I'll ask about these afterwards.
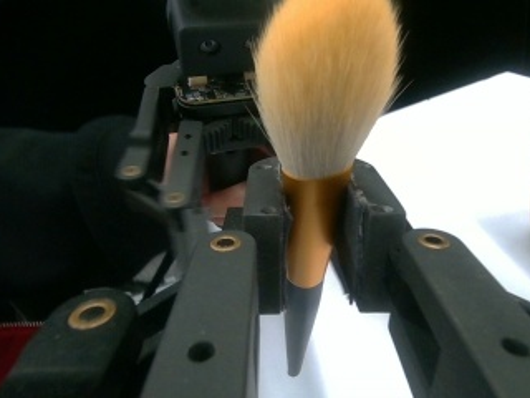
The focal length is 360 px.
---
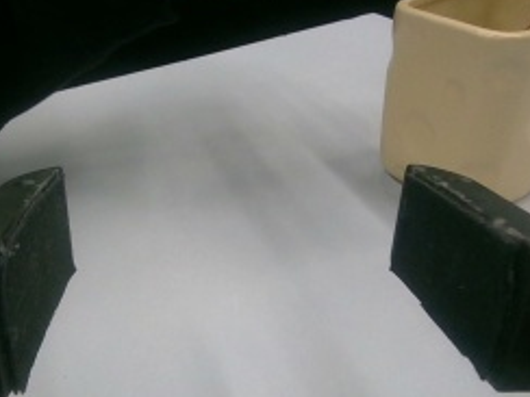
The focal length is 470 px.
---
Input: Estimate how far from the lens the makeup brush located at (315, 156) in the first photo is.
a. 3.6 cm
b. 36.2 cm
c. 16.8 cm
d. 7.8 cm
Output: d
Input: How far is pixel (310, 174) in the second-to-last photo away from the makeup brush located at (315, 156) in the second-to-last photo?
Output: 0.5 cm
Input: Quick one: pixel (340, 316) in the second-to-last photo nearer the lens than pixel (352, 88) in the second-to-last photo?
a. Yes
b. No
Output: b
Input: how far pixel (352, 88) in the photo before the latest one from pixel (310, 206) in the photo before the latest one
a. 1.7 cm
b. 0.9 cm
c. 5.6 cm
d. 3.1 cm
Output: d
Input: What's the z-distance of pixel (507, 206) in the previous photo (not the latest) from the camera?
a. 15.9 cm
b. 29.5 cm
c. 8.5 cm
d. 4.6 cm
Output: b
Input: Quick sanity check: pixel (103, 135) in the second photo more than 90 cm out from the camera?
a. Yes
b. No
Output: b
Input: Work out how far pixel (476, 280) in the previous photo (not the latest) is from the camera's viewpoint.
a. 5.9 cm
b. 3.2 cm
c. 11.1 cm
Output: a
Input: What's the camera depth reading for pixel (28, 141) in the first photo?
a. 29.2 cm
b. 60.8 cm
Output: a
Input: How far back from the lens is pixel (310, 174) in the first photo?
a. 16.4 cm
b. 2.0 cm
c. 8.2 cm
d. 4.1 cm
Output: c
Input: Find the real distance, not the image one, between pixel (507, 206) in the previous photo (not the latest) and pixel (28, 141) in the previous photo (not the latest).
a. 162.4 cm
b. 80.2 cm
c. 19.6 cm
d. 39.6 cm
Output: d
